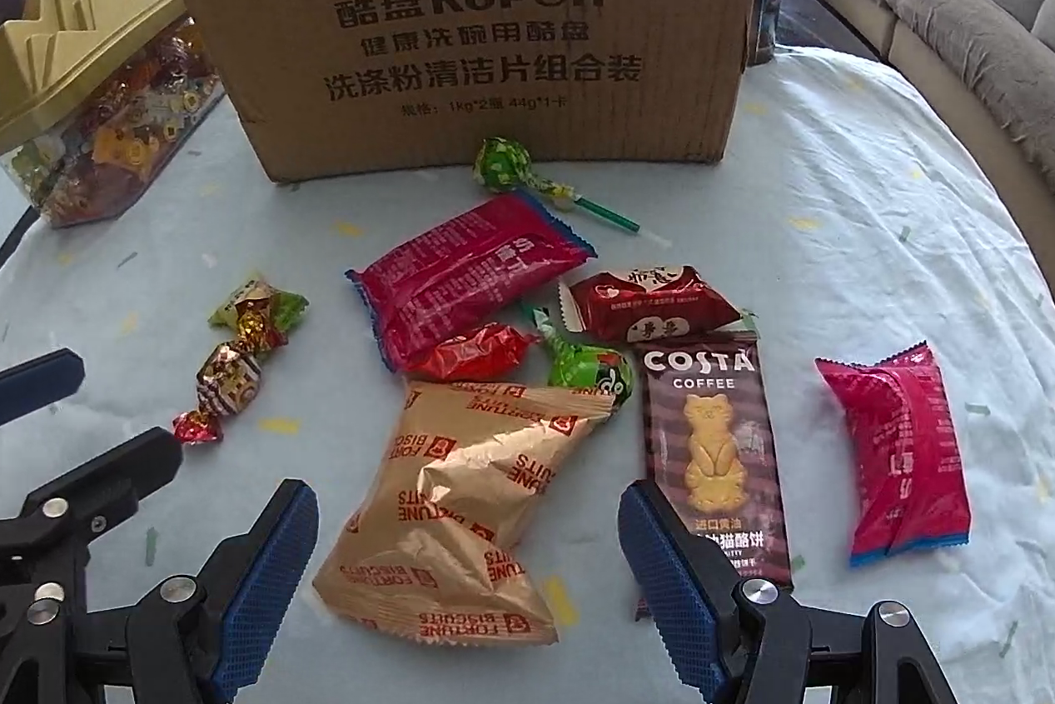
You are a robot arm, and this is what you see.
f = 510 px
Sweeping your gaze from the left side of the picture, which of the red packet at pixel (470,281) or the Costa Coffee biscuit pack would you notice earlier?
The red packet.
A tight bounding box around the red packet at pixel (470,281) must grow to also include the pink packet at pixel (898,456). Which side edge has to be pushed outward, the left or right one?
Right.
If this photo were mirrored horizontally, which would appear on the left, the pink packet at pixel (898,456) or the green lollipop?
The pink packet.
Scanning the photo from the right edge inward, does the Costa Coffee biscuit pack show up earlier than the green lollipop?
Yes.
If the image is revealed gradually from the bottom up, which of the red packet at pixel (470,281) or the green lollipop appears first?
The red packet.
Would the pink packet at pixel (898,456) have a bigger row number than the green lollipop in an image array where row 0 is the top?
Yes.
